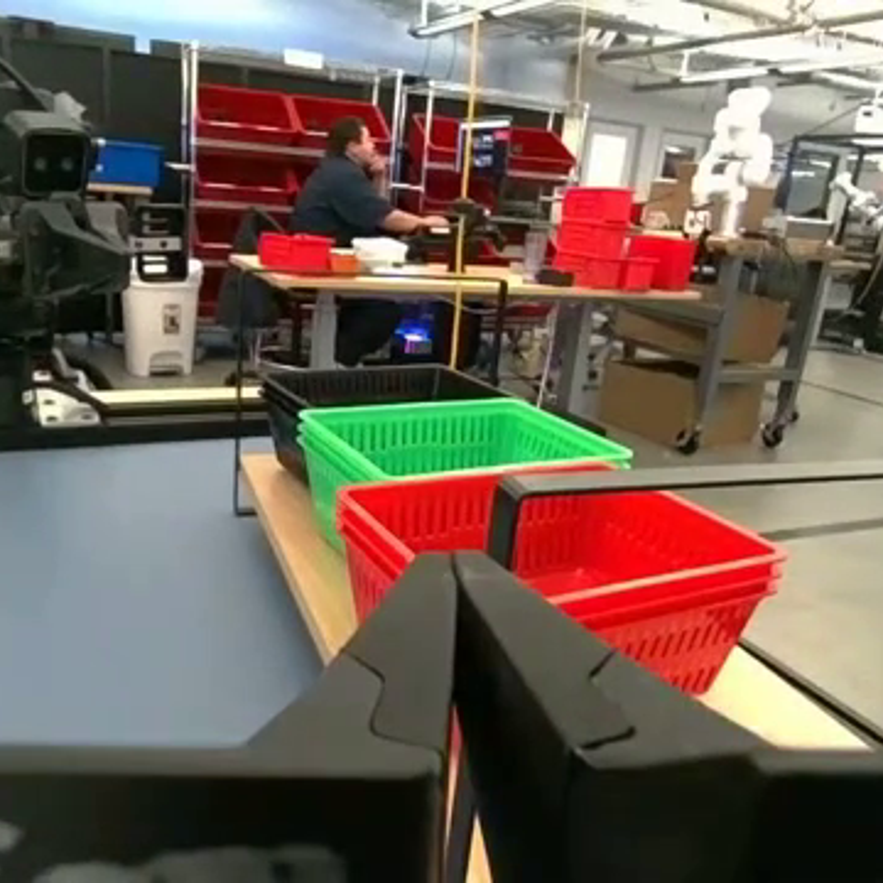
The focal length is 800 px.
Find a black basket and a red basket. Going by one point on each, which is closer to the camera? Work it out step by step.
Black basket: pixel (342, 388), depth ≈ 55.7 cm
Red basket: pixel (244, 114), depth ≈ 392.7 cm
Compare the depths: 55.7 < 392.7
Closer to the camera: black basket
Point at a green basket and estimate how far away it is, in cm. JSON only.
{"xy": [467, 425], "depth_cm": 45.4}
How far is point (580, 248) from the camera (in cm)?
284.9
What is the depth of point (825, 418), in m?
3.884
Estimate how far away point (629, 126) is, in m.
4.734
